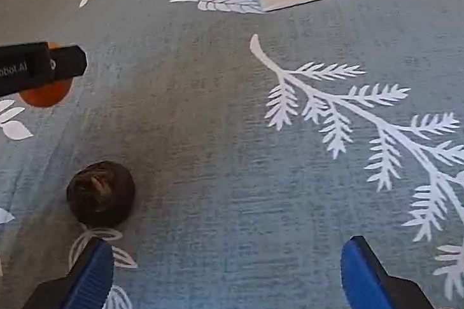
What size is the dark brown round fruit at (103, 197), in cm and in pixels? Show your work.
Real span ≈ 3.6 cm
Edge pixels: (88, 166), (117, 224)
Apparent span = √((117 − 88)² + (224 − 166)²) = 65 px
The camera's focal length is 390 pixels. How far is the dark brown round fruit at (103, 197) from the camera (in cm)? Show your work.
Depth = focal length × real span ÷ apparent span = 390 × 3.6 ÷ 65 = 21.6 cm
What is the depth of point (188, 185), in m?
0.219
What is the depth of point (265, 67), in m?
0.282
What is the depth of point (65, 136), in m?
0.271
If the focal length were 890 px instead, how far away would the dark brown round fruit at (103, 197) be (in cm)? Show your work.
Depth = focal length × real span ÷ apparent span = 890 × 3.6 ÷ 65 = 49.3 cm
